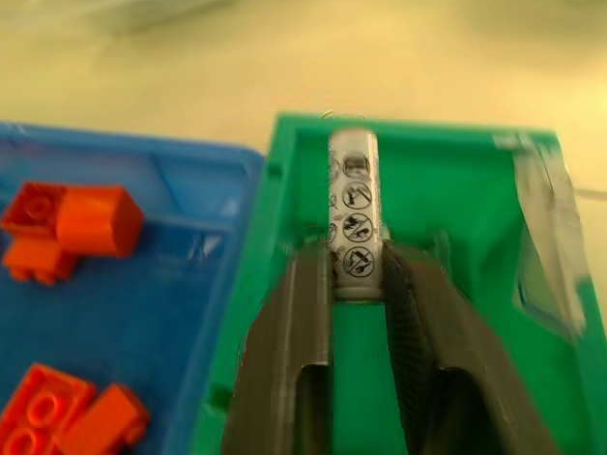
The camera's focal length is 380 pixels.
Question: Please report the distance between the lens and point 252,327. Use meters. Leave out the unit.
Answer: 0.066

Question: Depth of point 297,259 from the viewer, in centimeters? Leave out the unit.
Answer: 8.1

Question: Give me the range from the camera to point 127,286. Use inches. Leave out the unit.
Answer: 8.3

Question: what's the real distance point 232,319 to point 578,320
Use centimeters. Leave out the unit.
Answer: 11.4

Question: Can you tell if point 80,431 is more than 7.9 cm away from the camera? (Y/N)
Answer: Y

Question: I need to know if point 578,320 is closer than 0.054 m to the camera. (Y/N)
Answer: N

